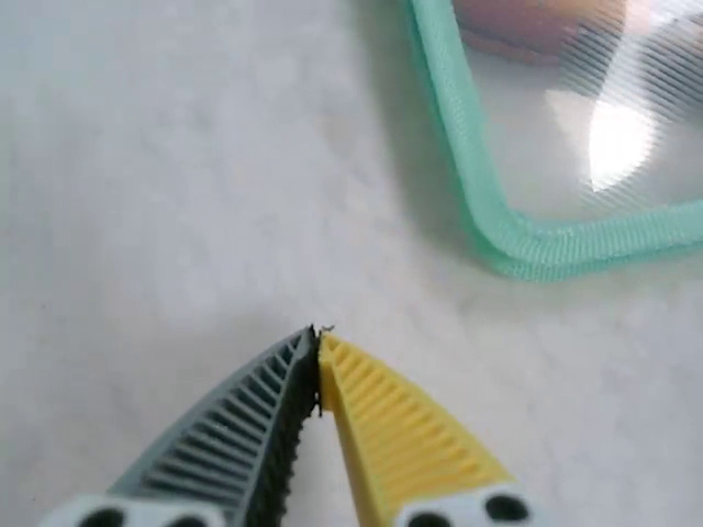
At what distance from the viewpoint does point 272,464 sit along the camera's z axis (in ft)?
0.305

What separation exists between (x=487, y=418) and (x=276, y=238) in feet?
0.287

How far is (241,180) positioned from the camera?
0.168 meters

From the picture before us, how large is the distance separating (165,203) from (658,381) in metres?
0.166

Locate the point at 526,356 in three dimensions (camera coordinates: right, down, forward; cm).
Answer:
(5.3, 2.8, 15.3)

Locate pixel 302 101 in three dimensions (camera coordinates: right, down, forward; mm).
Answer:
(-17, -55, 169)

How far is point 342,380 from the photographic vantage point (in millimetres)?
114

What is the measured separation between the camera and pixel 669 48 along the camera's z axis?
0.162 m

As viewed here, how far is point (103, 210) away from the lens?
16.9 centimetres

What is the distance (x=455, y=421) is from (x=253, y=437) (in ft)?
0.132

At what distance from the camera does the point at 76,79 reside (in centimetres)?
17.7

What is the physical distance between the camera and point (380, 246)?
0.162 metres

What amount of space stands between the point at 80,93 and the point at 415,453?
167 millimetres

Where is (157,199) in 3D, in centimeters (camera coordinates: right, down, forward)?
(-6.6, -2.2, 16.9)

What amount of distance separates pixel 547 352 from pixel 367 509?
8.9 centimetres

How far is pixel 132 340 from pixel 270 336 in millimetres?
44

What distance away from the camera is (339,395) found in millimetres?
110

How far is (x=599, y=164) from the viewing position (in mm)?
156
